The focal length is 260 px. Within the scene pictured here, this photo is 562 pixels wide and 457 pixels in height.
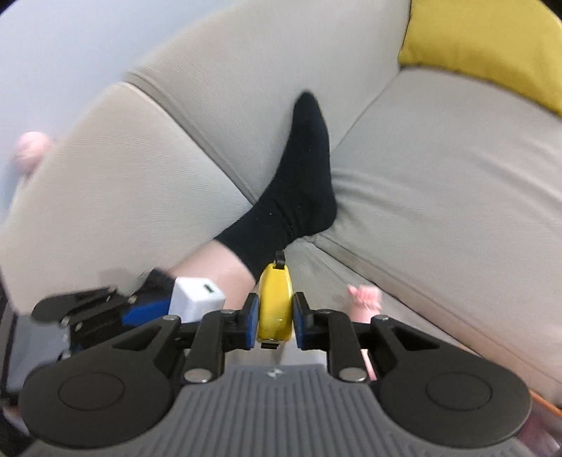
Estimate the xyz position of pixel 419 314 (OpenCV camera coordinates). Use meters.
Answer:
(0.169, 0.091, 0.269)

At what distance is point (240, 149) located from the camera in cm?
35.8

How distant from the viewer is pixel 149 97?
291 millimetres

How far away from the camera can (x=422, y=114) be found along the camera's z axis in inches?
15.40

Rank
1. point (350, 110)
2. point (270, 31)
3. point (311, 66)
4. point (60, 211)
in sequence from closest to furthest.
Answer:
point (60, 211) → point (270, 31) → point (311, 66) → point (350, 110)

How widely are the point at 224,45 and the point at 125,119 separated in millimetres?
177

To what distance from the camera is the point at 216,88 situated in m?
0.32

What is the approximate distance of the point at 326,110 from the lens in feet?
1.32

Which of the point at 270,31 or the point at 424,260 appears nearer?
the point at 424,260

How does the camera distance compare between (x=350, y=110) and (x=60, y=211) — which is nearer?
(x=60, y=211)

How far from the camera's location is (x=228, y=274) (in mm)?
316

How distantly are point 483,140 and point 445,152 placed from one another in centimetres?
8.4

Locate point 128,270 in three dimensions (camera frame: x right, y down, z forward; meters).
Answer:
(-0.195, 0.044, 0.310)

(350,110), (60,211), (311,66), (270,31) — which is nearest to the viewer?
(60,211)

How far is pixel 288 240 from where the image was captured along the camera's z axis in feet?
1.17

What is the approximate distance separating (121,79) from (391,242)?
0.53 m

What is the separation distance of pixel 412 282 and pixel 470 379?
257 millimetres

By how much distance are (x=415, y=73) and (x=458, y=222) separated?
412 mm

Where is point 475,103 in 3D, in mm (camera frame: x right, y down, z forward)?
(381, -255, 347)

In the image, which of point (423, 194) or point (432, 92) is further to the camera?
point (432, 92)

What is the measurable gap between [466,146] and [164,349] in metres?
0.45

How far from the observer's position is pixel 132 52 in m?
0.36

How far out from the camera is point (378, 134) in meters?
0.41
